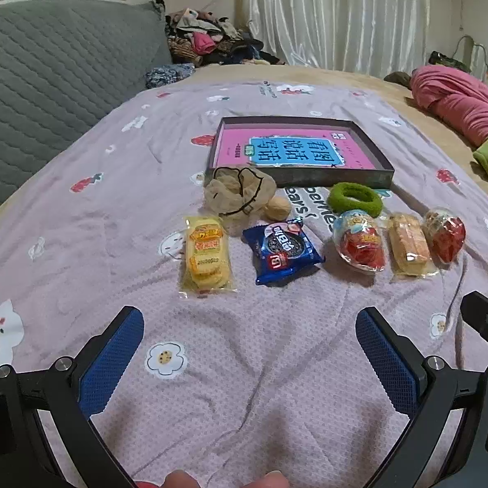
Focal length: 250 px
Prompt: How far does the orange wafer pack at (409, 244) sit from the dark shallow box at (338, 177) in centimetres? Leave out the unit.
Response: 17.4

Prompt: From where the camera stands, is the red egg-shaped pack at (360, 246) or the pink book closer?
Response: red egg-shaped pack

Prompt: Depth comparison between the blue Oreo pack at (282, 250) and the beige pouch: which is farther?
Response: beige pouch

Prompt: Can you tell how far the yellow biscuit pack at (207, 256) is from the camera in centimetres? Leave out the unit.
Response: 24.5

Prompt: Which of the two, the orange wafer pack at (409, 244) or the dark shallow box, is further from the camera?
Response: dark shallow box

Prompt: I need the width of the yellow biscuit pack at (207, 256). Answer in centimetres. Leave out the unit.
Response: 4.4

